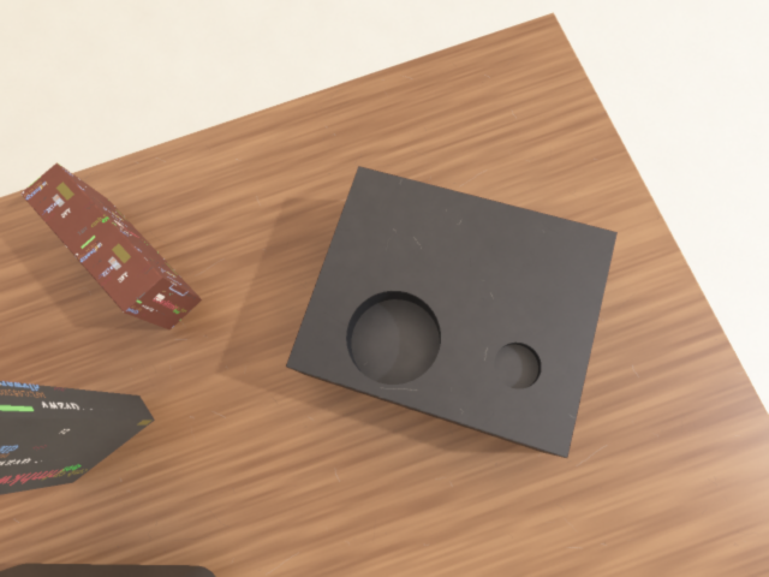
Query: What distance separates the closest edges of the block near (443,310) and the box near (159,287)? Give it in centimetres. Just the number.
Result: 8
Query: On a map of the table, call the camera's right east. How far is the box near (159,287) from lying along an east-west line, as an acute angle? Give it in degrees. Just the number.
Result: 45
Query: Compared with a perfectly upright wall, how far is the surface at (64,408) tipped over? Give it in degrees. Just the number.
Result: 0
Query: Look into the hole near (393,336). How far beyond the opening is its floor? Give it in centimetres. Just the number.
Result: 2
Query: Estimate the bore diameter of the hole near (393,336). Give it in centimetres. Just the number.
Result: 5
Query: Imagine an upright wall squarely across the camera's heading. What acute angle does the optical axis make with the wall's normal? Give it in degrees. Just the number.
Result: 74
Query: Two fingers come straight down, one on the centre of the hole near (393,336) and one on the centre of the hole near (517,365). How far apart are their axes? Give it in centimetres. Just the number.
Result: 6
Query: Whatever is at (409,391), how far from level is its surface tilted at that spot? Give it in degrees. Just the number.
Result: 0
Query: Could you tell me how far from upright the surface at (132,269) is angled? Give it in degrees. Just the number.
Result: 90
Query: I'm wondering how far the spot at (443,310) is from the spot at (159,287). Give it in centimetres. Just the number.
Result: 16
